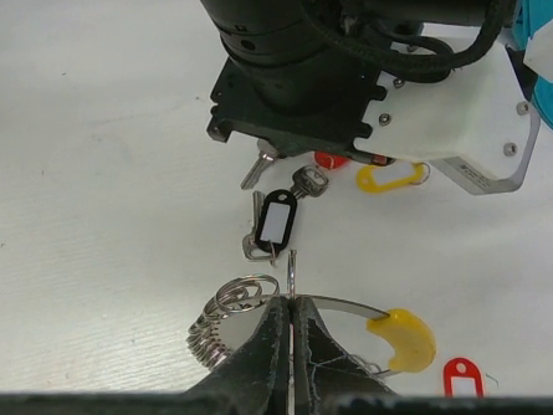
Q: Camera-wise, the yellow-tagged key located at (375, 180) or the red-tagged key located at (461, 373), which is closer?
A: red-tagged key
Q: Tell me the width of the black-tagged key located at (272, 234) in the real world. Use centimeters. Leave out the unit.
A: 2.1
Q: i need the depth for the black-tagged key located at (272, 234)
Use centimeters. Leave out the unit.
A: 31.2
